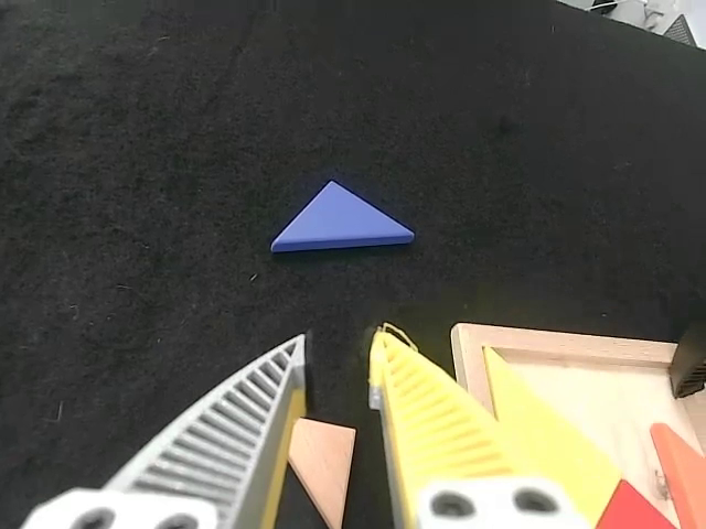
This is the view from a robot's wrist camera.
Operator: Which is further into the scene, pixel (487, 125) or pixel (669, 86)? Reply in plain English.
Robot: Pixel (669, 86), I'd say.
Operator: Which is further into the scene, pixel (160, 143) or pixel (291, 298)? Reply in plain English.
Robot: Pixel (160, 143), I'd say.
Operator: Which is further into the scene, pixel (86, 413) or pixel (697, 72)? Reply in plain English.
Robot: Pixel (697, 72), I'd say.
